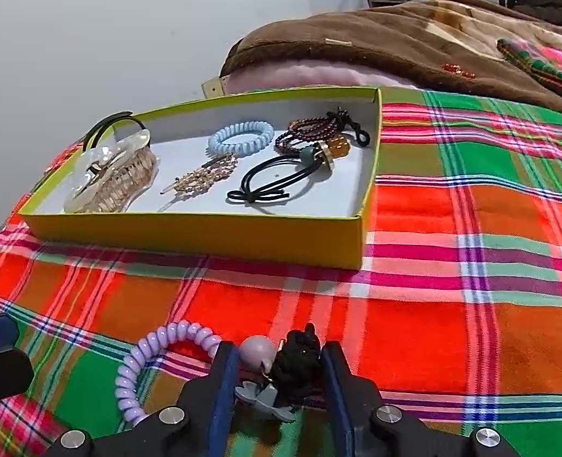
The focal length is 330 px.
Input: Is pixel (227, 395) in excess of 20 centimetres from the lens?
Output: Nope.
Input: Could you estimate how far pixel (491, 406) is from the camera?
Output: 9.2 centimetres.
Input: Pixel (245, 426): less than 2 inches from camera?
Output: Nope.
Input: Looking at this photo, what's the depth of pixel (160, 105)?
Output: 104.9 centimetres.
